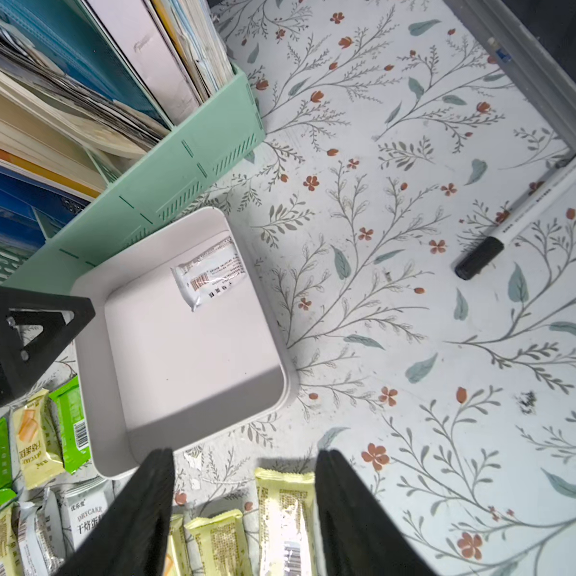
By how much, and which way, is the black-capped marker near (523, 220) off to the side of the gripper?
Right 229 millimeters
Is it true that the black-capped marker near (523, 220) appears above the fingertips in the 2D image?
Yes
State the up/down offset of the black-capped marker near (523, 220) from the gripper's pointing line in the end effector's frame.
Up 11 millimeters
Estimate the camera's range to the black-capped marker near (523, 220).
269 millimeters
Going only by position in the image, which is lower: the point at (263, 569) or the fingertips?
The point at (263, 569)
